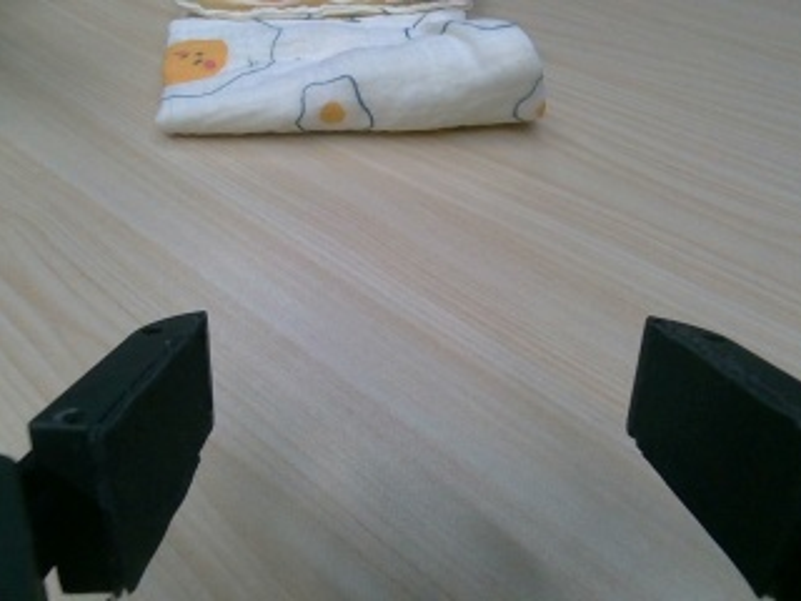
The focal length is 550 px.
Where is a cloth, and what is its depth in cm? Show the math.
Location: (351, 68)
Endpoints: (163, 67), (541, 67)
Apparent size = 541 - 163 = 378 px
Actual size ~ 15.3 cm
Distance = focal length * actual size / apparent size = 550 * 15.3 / 378 = 22.3 cm
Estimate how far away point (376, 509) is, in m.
0.127
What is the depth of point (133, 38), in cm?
26.8
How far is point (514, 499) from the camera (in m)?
0.130
